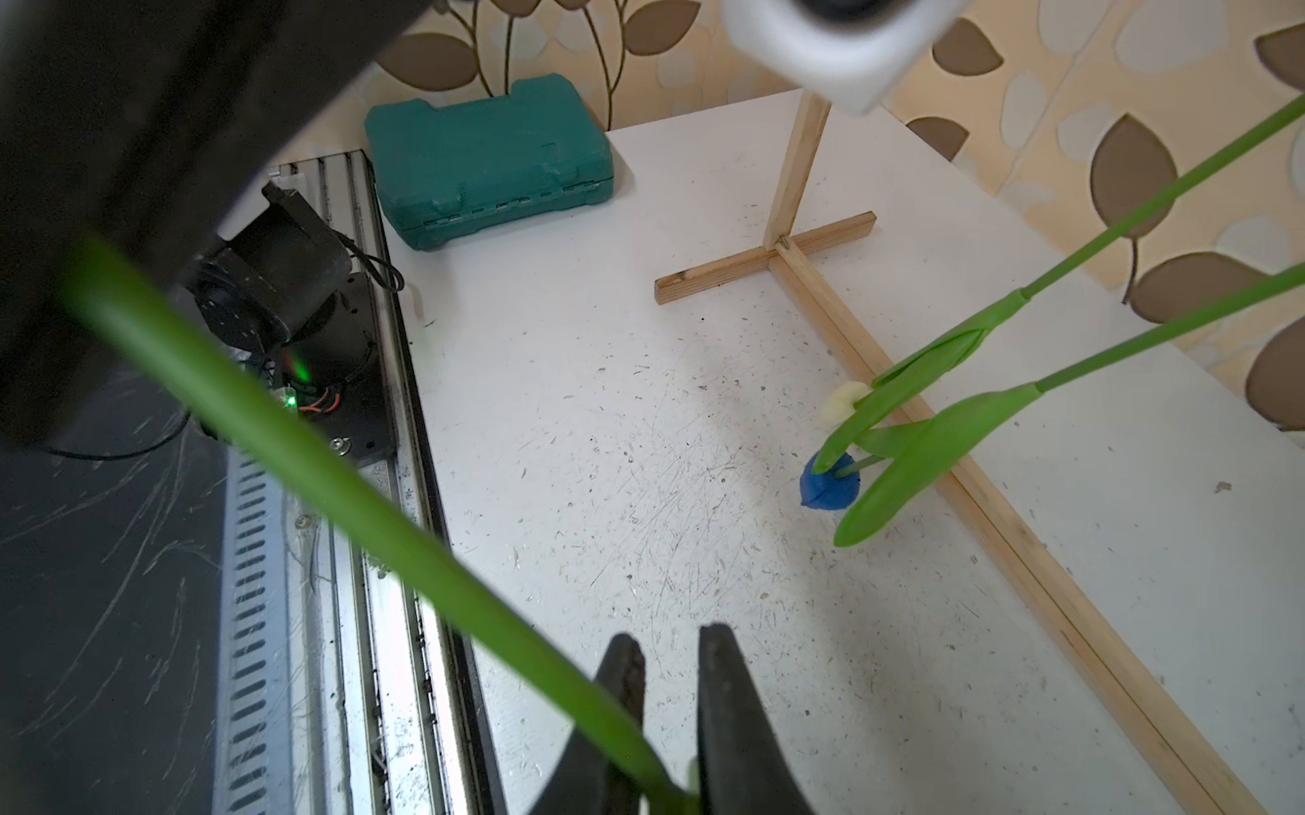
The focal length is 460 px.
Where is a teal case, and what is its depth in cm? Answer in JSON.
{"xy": [486, 162], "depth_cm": 48.3}
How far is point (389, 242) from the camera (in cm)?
49.3
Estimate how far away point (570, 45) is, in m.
0.566
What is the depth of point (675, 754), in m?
0.278
